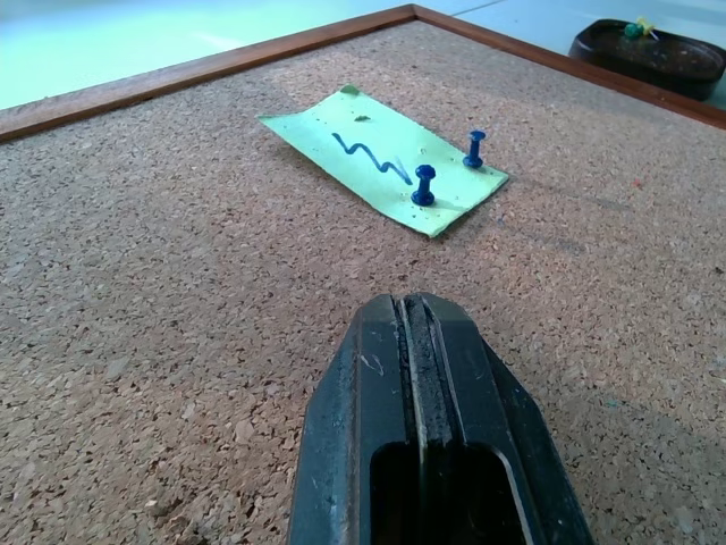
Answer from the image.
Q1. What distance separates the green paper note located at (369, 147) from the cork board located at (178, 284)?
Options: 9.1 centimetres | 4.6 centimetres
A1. 9.1 centimetres

